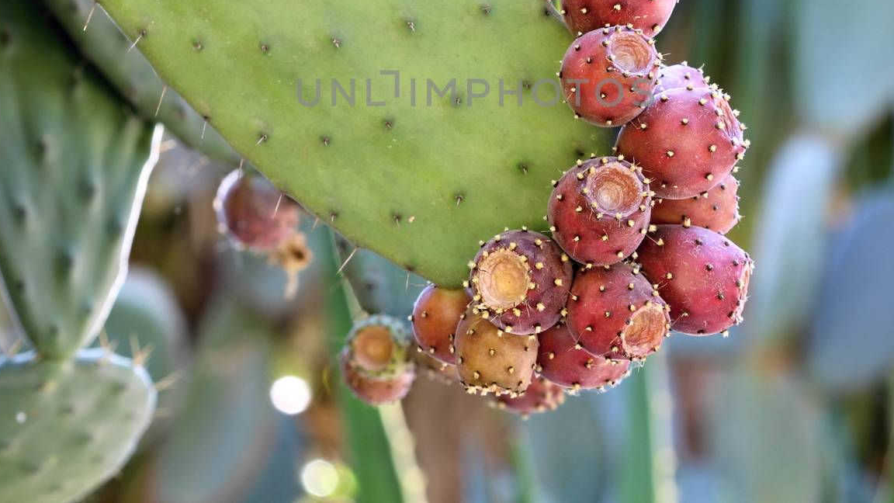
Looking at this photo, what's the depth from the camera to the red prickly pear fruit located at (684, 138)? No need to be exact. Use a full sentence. The red prickly pear fruit located at (684, 138) has a depth from the camera of 0.81 metres.
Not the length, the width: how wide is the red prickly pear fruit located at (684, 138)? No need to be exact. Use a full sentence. Width-wise, the red prickly pear fruit located at (684, 138) comes in at 0.05 metres.
